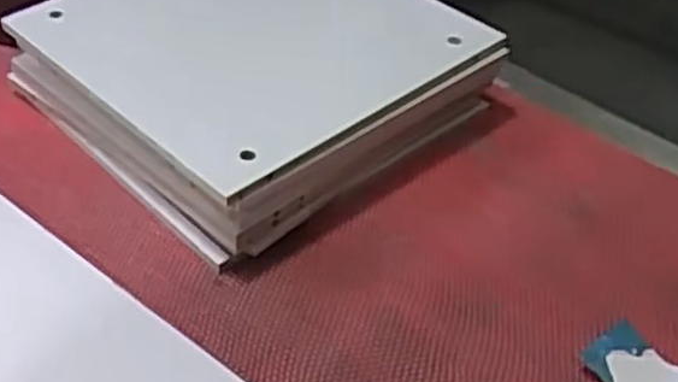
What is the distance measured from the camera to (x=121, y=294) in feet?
2.45

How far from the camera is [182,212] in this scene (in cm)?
81.9

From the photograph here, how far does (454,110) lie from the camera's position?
40.38 inches

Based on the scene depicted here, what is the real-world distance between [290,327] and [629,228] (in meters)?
0.37

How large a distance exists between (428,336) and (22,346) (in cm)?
38.8

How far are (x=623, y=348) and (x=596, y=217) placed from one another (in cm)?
18.4

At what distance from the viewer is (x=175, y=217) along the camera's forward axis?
2.703ft

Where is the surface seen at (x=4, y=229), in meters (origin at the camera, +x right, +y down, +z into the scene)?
(-0.328, 0.038, 0.820)

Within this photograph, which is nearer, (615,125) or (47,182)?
(47,182)

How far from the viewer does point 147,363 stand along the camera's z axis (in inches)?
29.07

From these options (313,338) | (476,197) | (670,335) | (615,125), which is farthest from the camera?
(615,125)

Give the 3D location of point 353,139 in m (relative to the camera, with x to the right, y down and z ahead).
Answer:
(0.013, -0.051, 0.863)

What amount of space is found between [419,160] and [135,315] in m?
0.37

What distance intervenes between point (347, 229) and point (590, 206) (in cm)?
25.6

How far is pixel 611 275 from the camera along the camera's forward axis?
2.823ft

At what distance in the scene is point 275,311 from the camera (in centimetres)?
75.7

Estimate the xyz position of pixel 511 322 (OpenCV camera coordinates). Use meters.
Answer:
(0.150, 0.116, 0.777)

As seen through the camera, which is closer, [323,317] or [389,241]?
[323,317]

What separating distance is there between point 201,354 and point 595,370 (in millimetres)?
335

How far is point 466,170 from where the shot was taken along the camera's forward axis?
0.95 meters

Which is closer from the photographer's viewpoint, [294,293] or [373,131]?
[294,293]

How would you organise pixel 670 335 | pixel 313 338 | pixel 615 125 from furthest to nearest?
1. pixel 615 125
2. pixel 670 335
3. pixel 313 338

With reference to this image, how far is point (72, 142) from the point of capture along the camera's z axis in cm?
91.9
